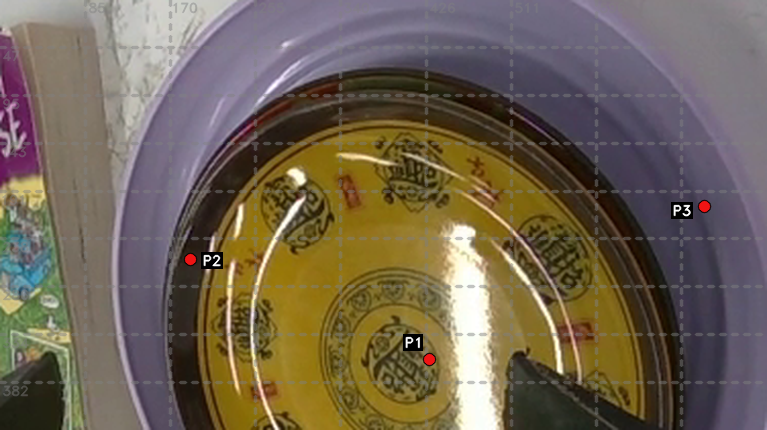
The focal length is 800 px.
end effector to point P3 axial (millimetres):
45
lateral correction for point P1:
right
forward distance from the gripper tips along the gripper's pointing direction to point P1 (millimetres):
43
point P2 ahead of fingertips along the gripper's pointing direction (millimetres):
87
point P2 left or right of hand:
left
